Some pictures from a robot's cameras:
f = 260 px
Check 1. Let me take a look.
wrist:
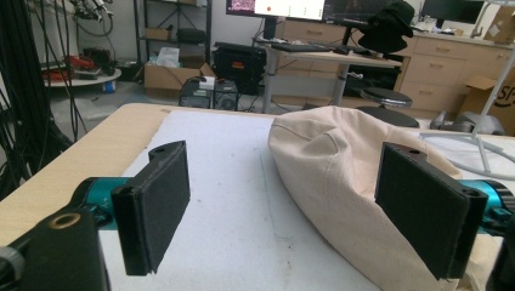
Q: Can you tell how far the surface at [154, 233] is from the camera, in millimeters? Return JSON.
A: {"result_mm": 72}
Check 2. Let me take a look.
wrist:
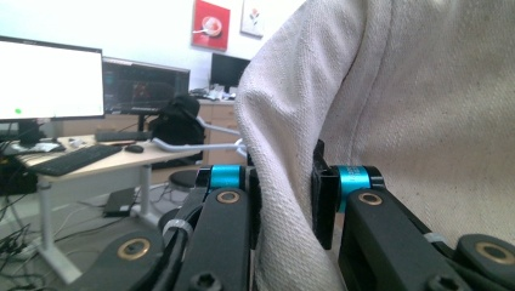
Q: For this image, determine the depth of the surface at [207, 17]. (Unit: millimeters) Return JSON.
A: {"result_mm": 2949}
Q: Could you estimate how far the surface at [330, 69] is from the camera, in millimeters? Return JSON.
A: {"result_mm": 132}
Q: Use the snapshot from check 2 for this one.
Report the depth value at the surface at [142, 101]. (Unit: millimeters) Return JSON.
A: {"result_mm": 1619}
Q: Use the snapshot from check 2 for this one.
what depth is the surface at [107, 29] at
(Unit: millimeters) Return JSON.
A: {"result_mm": 2307}
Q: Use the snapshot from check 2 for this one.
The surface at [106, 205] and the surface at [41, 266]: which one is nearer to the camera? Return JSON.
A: {"result": "surface at [41, 266]"}
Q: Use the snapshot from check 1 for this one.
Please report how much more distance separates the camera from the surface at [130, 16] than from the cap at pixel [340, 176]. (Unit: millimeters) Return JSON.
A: {"result_mm": 2411}
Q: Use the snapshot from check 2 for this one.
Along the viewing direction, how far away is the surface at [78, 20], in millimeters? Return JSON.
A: {"result_mm": 2148}
